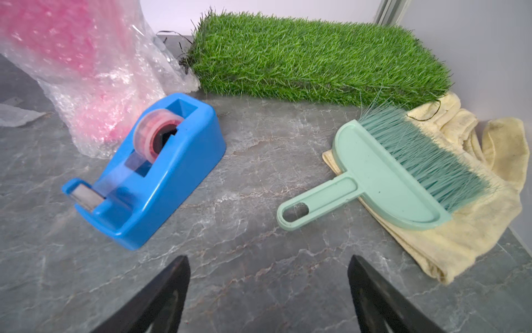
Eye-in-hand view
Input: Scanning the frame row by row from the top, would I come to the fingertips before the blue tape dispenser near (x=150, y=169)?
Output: no
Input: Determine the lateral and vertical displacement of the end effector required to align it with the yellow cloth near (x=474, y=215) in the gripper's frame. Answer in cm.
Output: right by 18.0 centimeters / down by 2.4 centimeters
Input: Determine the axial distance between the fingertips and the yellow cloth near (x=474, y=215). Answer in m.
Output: 0.065 meters
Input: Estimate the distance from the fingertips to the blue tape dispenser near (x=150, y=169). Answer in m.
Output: 0.106 meters
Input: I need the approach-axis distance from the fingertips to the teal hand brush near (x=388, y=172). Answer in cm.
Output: 9.4 centimeters
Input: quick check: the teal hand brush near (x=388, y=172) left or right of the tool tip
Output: right
